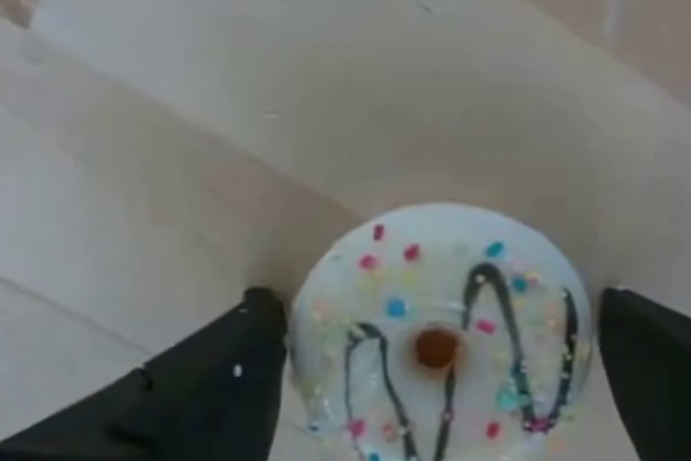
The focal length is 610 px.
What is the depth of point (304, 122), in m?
0.097
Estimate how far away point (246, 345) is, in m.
0.084
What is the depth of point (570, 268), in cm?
10.0
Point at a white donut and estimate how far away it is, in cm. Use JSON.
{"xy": [441, 334], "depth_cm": 9.0}
